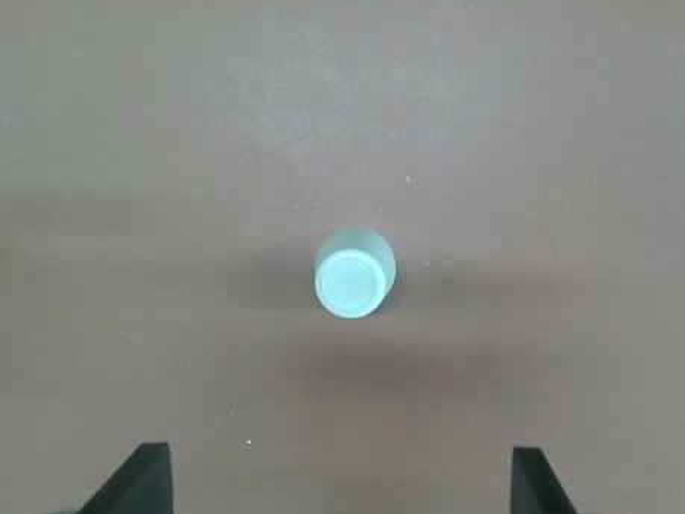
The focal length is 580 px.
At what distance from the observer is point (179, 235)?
0.55 meters

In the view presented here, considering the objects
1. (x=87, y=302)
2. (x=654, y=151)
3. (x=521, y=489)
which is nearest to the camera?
(x=521, y=489)

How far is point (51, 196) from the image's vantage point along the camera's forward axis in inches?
21.79

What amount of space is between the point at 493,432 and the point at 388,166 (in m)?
0.28

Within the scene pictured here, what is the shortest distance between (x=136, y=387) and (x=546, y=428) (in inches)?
15.83

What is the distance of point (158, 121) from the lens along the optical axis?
1.755ft

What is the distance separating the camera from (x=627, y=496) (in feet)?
1.83

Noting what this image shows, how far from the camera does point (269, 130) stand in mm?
529

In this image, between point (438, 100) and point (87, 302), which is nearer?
point (438, 100)

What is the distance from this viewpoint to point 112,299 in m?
0.56

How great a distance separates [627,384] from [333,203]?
1.091 feet

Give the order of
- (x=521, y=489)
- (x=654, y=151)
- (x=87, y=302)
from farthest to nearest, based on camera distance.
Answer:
(x=87, y=302) > (x=654, y=151) > (x=521, y=489)

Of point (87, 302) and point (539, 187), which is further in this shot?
point (87, 302)

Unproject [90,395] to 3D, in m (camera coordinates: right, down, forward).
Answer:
(-0.245, 0.134, 0.581)

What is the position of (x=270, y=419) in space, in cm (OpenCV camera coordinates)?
(-6.9, 15.8, 57.2)

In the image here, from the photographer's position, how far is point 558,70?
0.50 meters

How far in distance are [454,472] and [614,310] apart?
22.3cm

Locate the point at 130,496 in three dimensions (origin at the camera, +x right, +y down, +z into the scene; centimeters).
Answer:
(-4.6, 5.2, 12.9)

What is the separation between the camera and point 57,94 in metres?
0.54

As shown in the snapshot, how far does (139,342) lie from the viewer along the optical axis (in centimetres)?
56.9

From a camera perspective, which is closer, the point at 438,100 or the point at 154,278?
the point at 438,100

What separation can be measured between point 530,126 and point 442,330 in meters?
0.21

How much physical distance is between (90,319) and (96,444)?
0.418 feet
